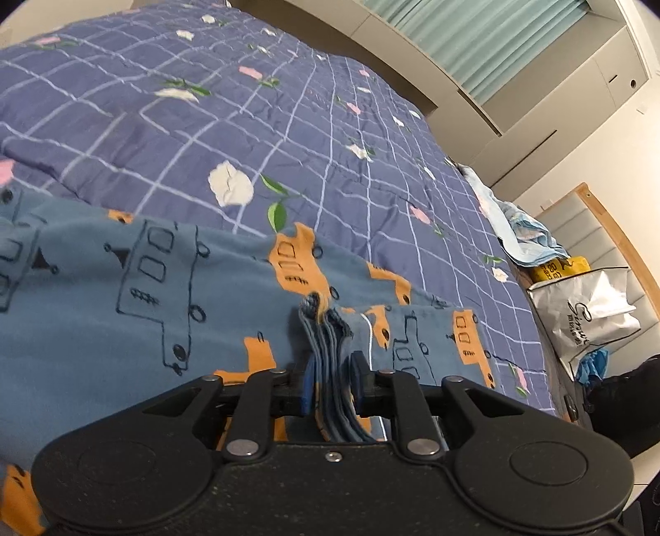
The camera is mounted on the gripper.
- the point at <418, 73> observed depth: 137.2 centimeters.
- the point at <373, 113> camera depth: 65.0 centimeters.
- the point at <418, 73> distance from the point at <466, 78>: 66.5 centimeters.
